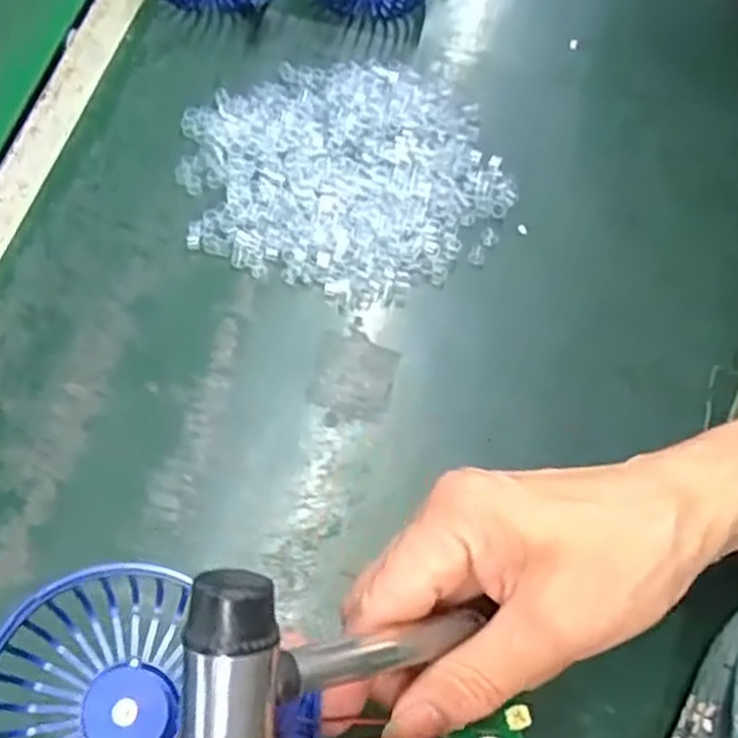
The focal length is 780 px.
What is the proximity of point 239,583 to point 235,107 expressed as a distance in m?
0.352

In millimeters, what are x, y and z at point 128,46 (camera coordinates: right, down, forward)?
(-150, -198, 495)

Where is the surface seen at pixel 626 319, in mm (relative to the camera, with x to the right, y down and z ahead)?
(137, -25, 446)

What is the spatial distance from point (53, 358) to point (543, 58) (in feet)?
1.176

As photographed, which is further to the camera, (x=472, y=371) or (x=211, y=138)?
(x=211, y=138)

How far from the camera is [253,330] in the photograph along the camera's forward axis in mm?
410

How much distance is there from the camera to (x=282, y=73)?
1.615ft

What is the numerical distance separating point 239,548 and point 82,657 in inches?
4.34

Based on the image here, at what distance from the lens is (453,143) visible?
19.02 inches

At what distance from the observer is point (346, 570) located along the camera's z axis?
354 millimetres

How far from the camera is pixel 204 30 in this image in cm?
51.2

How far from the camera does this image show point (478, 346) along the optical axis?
1.396 feet

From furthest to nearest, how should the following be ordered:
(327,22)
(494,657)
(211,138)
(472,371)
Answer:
(327,22) > (211,138) > (472,371) > (494,657)

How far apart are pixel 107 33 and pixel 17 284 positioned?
19.6 centimetres

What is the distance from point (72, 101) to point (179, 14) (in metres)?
0.089

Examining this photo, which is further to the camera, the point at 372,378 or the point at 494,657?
the point at 372,378

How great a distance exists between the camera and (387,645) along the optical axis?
22.9 cm

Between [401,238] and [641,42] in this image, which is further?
[641,42]

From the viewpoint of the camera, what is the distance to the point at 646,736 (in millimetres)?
334

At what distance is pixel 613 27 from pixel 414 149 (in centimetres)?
17.7

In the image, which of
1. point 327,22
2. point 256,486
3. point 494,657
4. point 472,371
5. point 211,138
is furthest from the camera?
point 327,22

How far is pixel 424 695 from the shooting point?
0.765ft

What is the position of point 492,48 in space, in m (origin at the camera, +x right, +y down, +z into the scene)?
(0.075, -0.201, 0.534)
